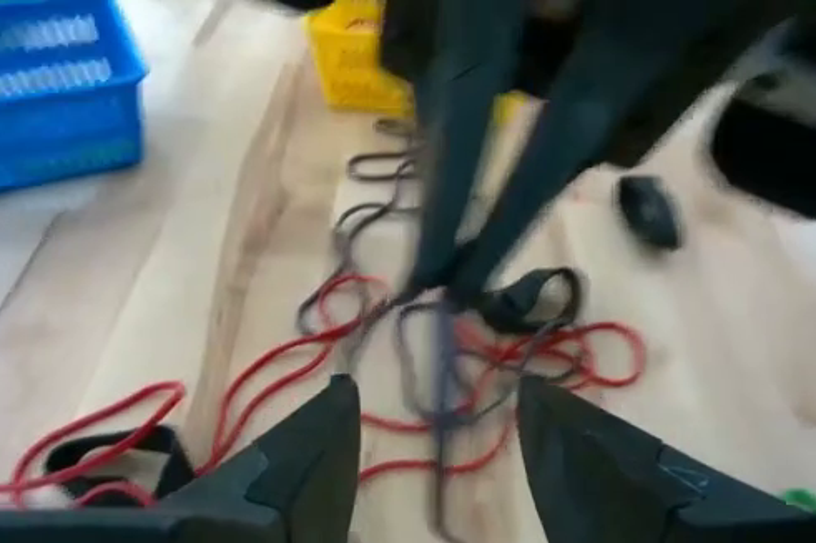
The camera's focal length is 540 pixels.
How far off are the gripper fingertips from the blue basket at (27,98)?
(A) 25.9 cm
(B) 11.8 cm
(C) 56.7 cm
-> (A) 25.9 cm
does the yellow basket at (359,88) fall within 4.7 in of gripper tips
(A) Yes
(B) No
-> (B) No
